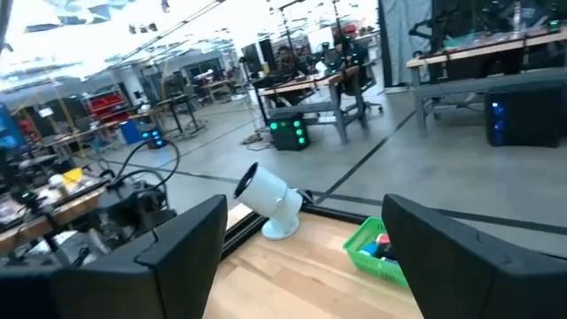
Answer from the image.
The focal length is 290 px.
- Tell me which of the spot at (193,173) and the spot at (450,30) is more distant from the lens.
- The spot at (193,173).
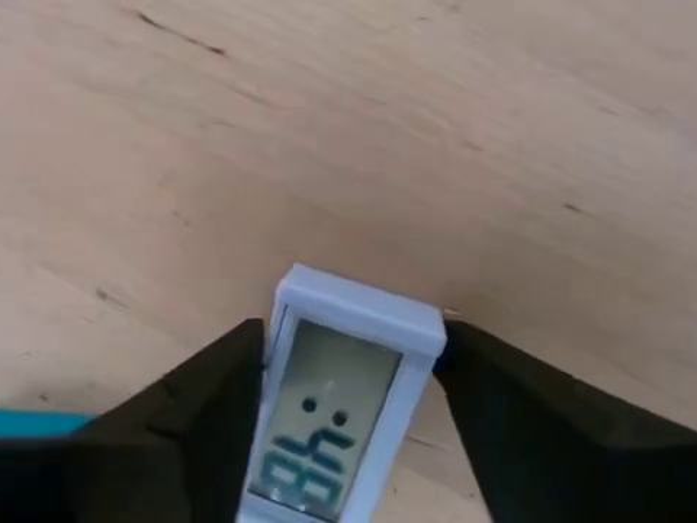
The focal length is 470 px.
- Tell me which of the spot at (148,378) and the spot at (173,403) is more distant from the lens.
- The spot at (148,378).
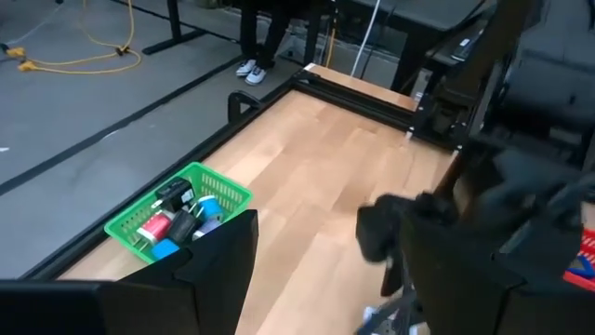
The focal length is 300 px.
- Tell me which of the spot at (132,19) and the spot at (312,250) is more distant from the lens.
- The spot at (132,19).
